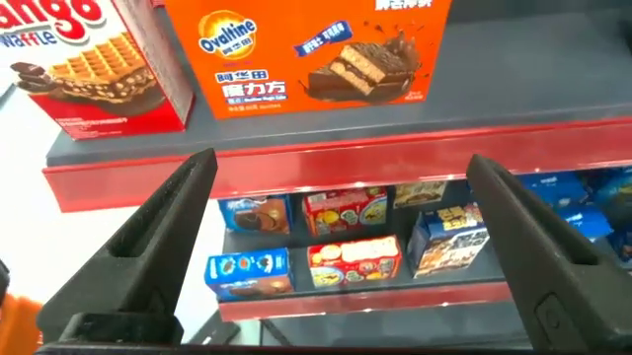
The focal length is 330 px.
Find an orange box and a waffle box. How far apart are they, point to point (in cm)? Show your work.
Orange box: pixel (288, 55), depth ≈ 22.3 cm
Waffle box: pixel (89, 58), depth ≈ 20.5 cm
Gap across the image ≈ 12.5 cm
Depth gap = 22.3 − 20.5 = 1.8 cm
Straight-line distance = √(gap across the image² + depth gap²) = √(12.5² + 1.8²) = 12.6 cm
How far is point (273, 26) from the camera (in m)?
0.206
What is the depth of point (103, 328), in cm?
6.4
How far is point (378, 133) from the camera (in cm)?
25.5
